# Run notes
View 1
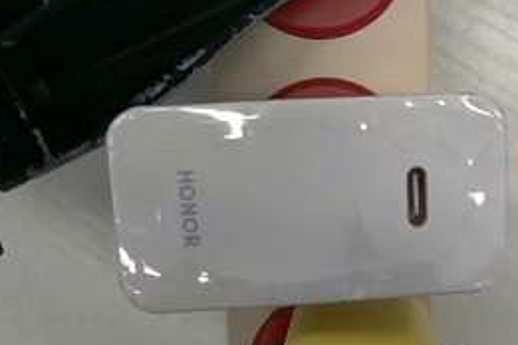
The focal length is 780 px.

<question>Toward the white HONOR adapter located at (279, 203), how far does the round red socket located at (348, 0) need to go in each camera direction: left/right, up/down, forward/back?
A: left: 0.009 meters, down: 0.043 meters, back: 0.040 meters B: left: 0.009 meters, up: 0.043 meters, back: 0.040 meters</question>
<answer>A</answer>
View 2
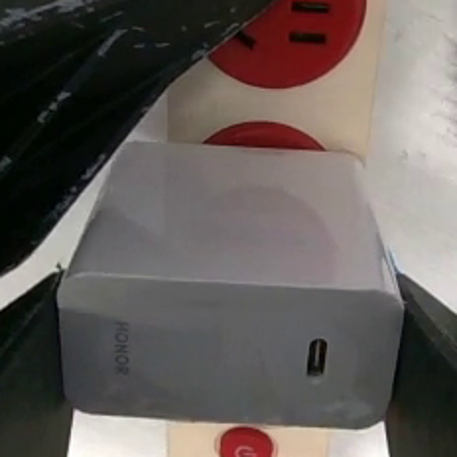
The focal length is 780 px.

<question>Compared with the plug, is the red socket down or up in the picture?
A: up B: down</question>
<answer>A</answer>
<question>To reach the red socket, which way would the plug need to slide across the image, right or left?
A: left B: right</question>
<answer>B</answer>
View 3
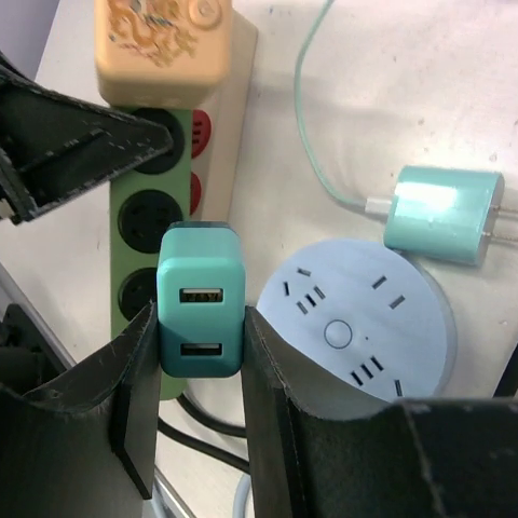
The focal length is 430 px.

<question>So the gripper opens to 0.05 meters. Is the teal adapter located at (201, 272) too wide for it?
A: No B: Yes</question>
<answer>A</answer>
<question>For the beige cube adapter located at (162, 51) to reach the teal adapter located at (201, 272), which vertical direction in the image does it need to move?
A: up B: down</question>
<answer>B</answer>
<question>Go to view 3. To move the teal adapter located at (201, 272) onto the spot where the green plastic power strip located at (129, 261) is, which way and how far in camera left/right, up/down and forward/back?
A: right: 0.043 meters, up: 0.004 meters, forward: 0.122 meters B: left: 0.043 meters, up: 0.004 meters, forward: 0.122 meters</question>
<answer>B</answer>
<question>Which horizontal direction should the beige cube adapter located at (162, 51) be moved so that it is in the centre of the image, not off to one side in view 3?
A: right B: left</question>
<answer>A</answer>
